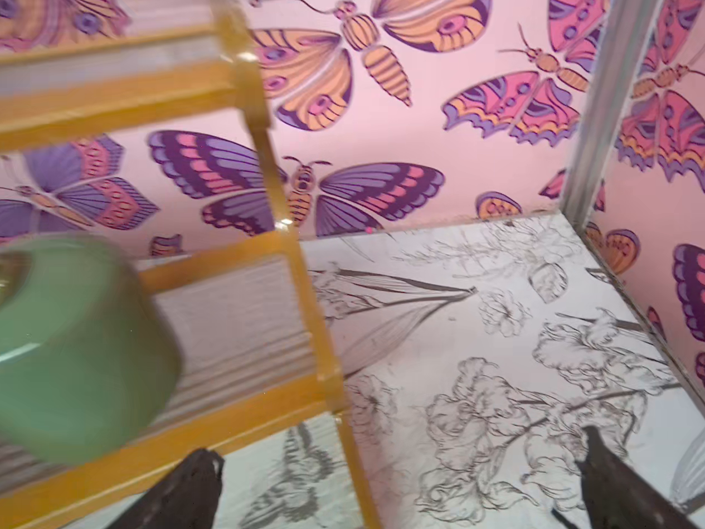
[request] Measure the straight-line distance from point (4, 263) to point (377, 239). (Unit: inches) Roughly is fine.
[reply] 16 inches.
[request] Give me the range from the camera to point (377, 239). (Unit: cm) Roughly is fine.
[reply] 53 centimeters.
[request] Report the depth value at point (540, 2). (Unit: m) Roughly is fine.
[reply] 0.39 meters.
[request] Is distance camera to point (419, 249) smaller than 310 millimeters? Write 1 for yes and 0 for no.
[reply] 0
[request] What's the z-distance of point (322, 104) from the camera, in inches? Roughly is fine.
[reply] 18 inches.
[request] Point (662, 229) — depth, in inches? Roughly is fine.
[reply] 15 inches.
